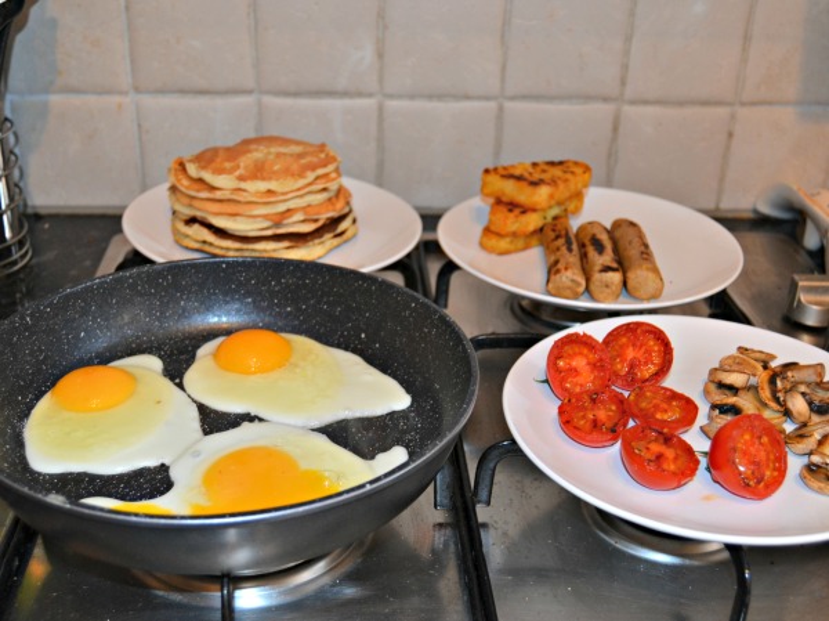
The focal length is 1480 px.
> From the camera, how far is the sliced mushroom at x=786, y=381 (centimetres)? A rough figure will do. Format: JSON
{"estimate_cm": 101}
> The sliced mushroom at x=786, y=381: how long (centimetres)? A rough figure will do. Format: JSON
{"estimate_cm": 5}
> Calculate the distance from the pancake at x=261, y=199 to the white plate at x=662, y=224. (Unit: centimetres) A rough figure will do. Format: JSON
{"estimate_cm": 35}
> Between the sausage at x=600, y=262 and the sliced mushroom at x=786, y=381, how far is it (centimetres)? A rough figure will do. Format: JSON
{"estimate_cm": 19}
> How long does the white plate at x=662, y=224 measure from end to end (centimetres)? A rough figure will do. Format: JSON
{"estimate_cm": 25}
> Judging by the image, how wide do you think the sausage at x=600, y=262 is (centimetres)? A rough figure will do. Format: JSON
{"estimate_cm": 3}
